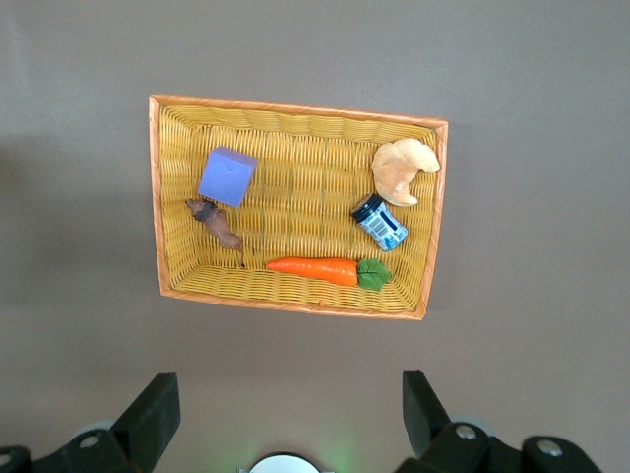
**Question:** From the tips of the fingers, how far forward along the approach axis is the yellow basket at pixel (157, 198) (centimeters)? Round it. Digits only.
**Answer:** 37

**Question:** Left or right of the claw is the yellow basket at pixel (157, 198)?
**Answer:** left

